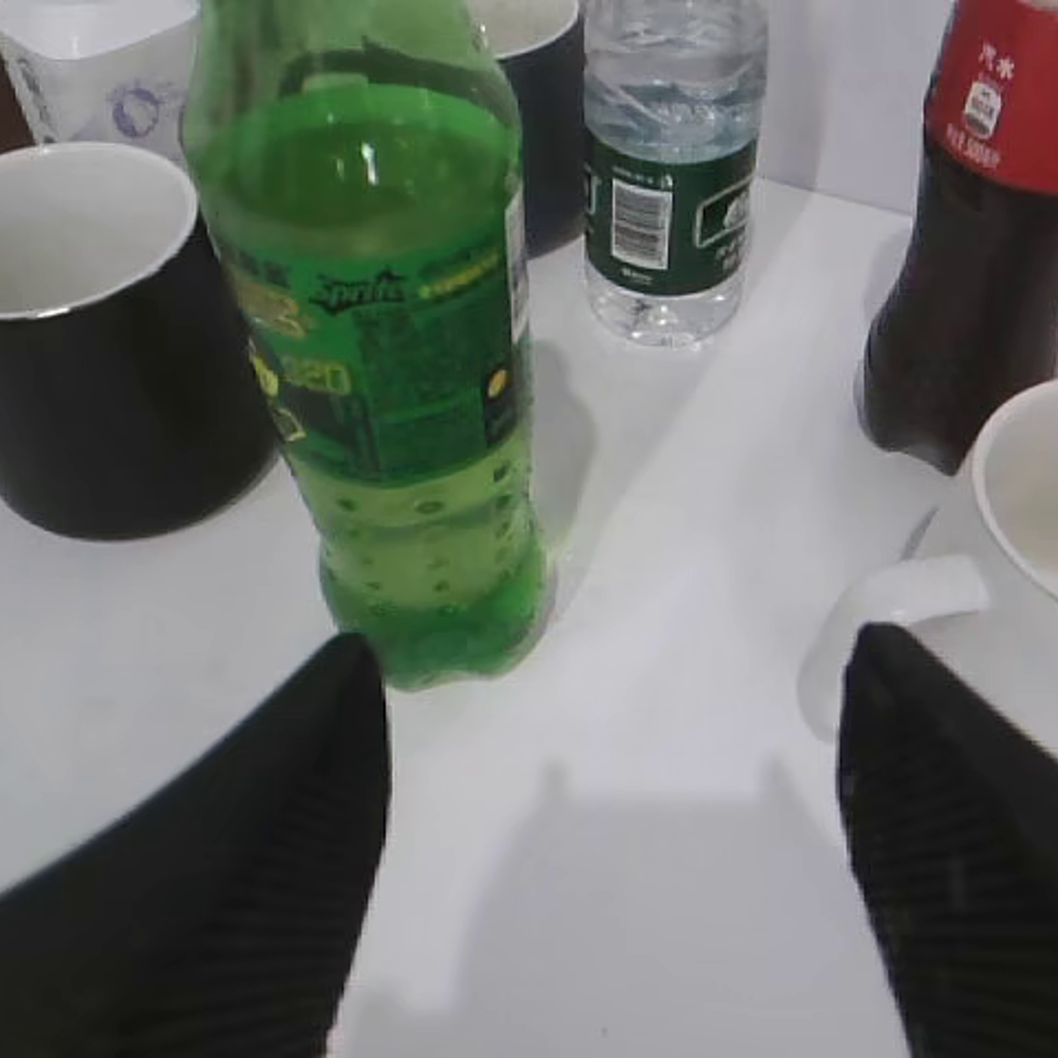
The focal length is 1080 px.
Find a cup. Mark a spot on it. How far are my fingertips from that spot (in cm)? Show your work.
Where the fingertips would meet: at (620, 715), depth ≈ 12.1 cm
Cup: at (84, 340), depth ≈ 27.3 cm
Ahead = object depth - fingertip depth = 27.3 - 12.1 = 15.2 cm
Right of the fingertips ≈ -13.6 cm
Down from the fingertips ≈ -6.3 cm
Total distance = sqrt(ahead^2 + right^2 + down^2) = sqrt(15.2^2 + (-13.6)^2 + (-6.3)^2) = 21.3 cm
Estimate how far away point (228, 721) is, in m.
0.282
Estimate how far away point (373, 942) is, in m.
0.247
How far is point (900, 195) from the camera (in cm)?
43.1
